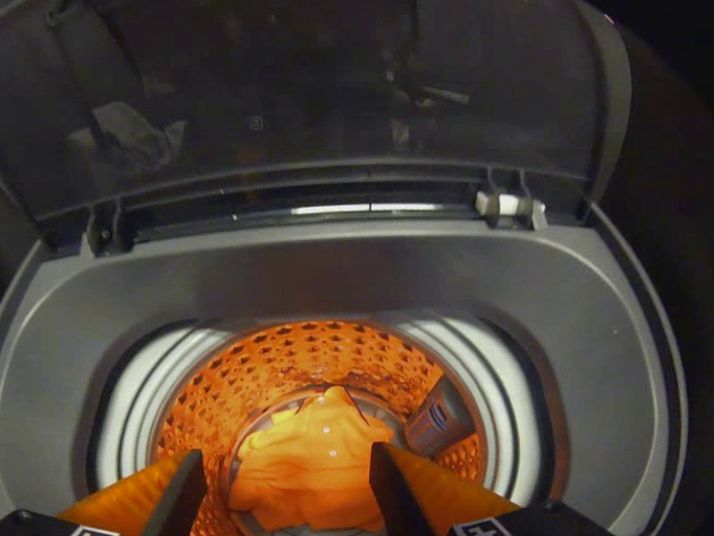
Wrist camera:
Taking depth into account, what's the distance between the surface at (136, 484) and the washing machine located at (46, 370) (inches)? 3.6
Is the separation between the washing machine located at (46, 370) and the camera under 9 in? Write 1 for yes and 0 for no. 1
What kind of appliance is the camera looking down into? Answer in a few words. A top-loading washing machine
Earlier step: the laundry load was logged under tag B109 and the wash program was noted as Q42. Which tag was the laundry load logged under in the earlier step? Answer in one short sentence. The laundry load was logged under tag B109.
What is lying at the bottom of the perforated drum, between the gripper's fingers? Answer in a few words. Orange-yellow fabric
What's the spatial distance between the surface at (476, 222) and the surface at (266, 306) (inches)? 4.8
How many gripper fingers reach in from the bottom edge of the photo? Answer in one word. Two
